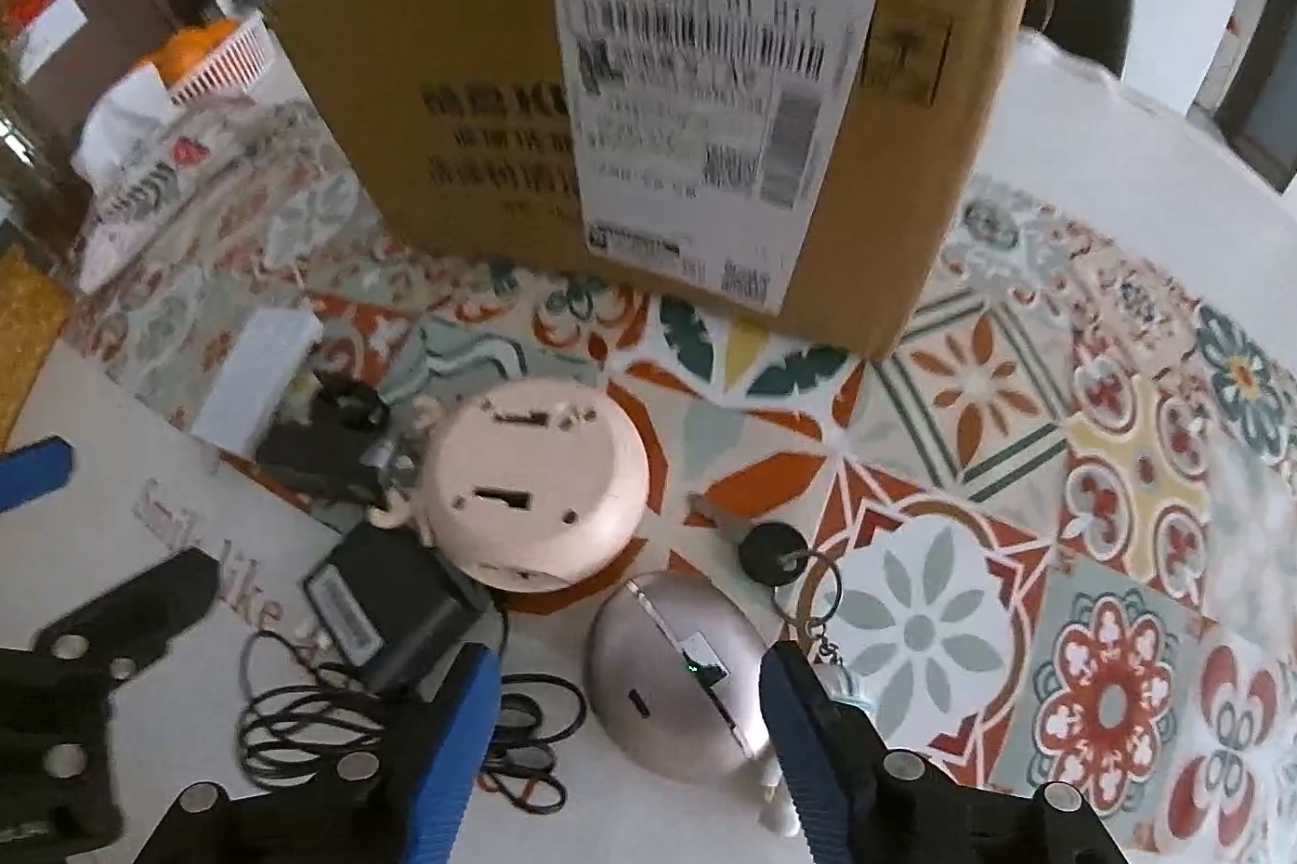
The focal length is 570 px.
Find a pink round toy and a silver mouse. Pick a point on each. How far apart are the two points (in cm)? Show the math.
Pink round toy: pixel (538, 501), depth ~ 16.3 cm
Silver mouse: pixel (668, 705), depth ~ 14.7 cm
Gap in the image plane ~ 6.6 cm
Depth gap = 16.3 - 14.7 = 1.6 cm
Total distance = sqrt(gap in the image plane**2 + depth gap**2) = sqrt(6.6**2 + 1.6**2) = 6.8 cm
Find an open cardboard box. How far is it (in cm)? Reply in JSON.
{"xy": [622, 101], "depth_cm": 13.1}
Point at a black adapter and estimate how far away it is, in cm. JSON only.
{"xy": [389, 603], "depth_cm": 16.5}
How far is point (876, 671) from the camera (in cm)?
16.8
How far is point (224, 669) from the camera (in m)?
0.20
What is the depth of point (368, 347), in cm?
23.7
